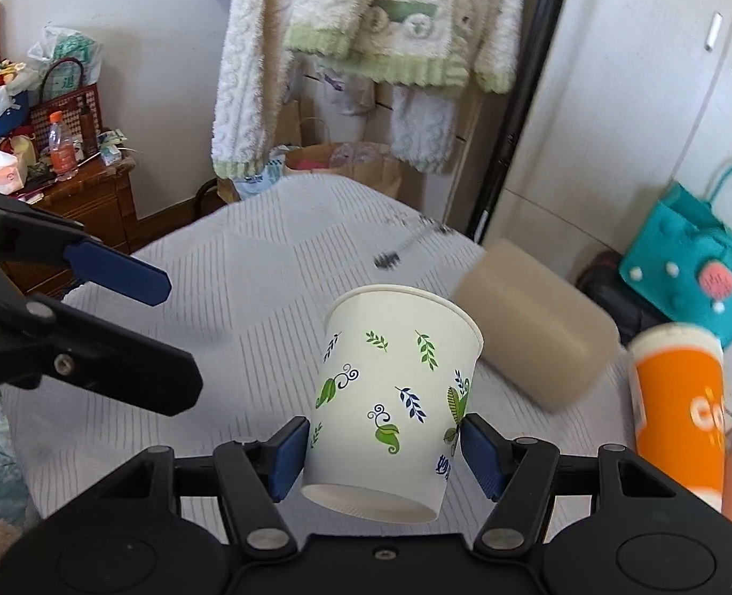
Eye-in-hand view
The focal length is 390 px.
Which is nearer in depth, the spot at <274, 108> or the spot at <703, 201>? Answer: the spot at <703, 201>
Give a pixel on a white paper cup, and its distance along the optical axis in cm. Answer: <390, 406>, 12.1 cm
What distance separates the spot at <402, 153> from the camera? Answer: about 102.6 cm
